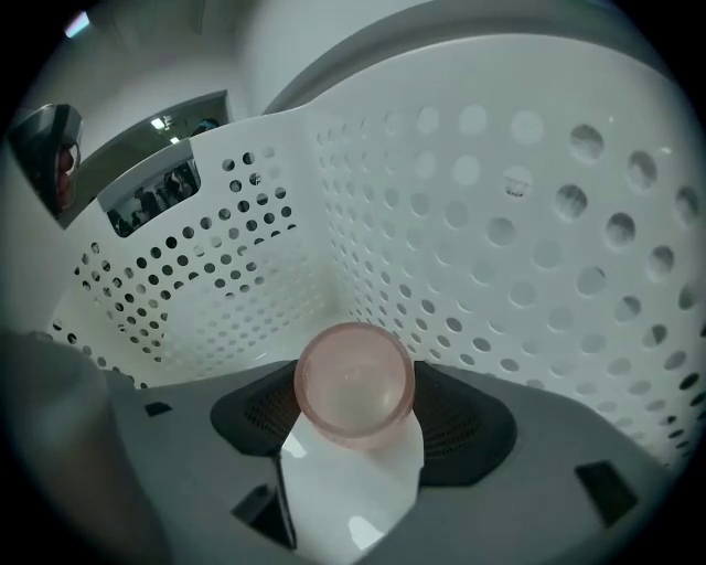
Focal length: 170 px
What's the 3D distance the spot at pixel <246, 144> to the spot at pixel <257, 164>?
0.7 in
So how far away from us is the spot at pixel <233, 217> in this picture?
4.2 in
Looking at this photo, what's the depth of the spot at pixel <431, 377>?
2.7 in
